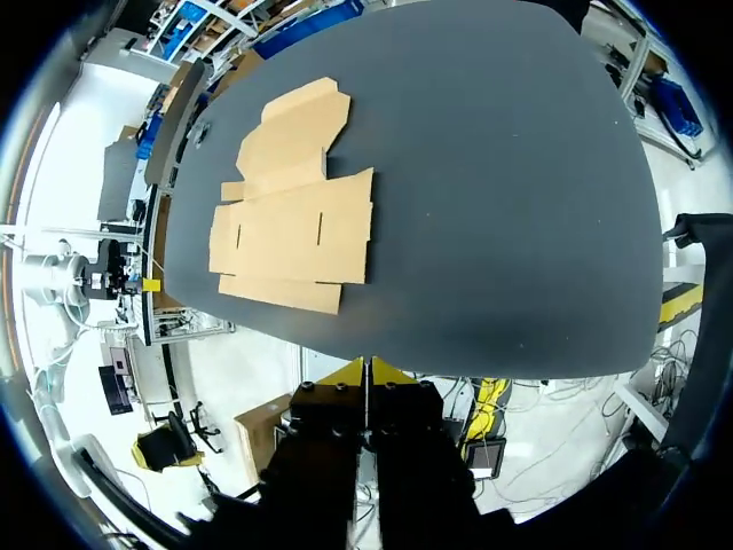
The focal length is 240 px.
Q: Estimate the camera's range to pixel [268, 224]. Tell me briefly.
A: Pixel [268, 224] appears at a camera distance of 0.362 metres.
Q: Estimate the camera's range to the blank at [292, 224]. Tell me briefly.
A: The blank at [292, 224] appears at a camera distance of 0.337 metres.
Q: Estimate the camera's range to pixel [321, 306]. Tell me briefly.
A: Pixel [321, 306] appears at a camera distance of 0.303 metres.
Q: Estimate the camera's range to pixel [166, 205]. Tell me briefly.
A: Pixel [166, 205] appears at a camera distance of 1.128 metres.
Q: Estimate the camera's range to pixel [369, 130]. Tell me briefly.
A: Pixel [369, 130] appears at a camera distance of 0.288 metres.
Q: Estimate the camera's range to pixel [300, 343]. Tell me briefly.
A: Pixel [300, 343] appears at a camera distance of 0.326 metres.
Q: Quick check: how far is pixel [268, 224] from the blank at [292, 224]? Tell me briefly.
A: The vector from pixel [268, 224] to the blank at [292, 224] has a length of 0.057 metres.
